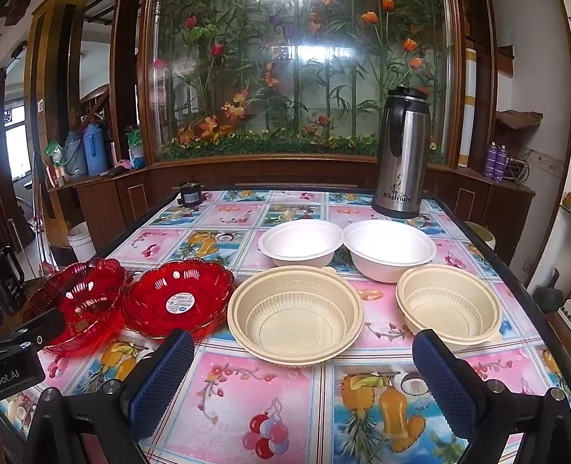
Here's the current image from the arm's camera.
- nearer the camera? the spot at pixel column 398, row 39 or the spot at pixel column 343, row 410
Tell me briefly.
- It's the spot at pixel column 343, row 410.
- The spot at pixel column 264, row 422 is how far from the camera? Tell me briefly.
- Around 7.4 in.
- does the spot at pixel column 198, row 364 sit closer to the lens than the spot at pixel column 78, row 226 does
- yep
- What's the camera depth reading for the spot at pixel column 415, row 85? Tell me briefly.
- Around 46.6 in.
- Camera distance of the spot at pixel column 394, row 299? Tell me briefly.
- Around 13.2 in.
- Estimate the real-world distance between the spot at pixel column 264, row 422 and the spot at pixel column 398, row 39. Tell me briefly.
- The distance is about 65.2 in.
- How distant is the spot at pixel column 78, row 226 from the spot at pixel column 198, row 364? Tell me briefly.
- Around 84.0 in.
